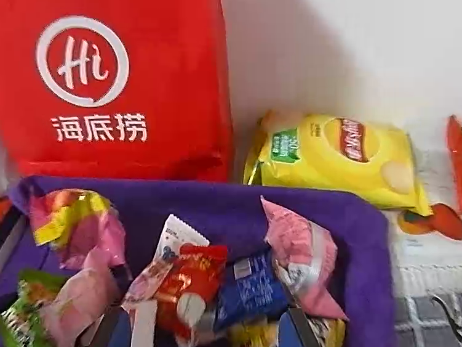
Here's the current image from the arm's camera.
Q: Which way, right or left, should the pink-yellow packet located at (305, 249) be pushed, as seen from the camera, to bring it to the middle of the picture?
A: left
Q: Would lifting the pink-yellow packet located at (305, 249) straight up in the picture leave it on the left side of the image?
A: no
